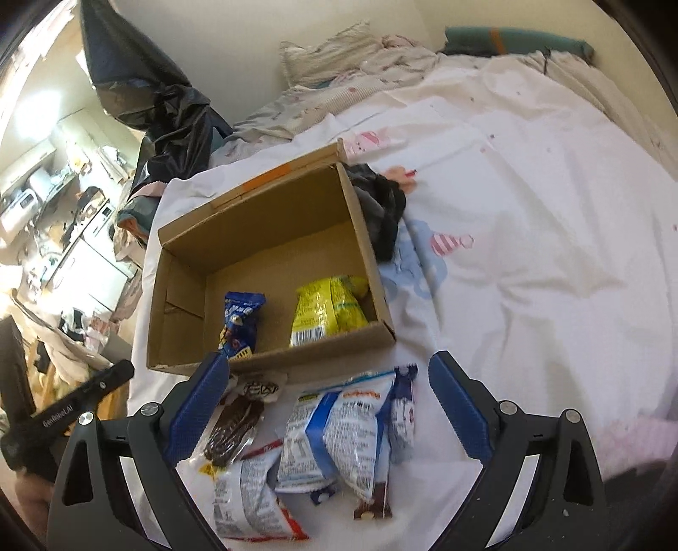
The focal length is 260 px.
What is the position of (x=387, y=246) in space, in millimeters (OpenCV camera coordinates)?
(74, -44, 320)

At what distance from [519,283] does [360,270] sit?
186 millimetres

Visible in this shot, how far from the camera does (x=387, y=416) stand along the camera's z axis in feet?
0.625

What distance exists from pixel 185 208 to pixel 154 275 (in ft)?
0.705

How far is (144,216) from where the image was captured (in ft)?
1.775

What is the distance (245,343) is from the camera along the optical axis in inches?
12.02

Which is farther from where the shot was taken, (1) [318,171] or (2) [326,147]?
(2) [326,147]

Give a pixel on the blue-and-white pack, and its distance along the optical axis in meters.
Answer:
[339, 428], 0.169 meters

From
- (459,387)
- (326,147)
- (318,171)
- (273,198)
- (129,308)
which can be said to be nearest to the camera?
(459,387)

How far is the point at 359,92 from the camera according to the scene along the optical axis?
70.1 centimetres

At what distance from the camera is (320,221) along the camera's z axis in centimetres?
34.4

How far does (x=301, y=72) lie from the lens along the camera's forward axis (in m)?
1.118

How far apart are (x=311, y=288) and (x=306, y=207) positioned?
10.6 centimetres

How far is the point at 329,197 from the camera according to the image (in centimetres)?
30.7

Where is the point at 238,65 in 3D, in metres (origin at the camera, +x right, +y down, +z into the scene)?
(-0.534, -1.288, 1.084)

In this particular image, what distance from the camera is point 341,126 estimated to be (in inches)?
26.36

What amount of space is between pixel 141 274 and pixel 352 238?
8.959ft
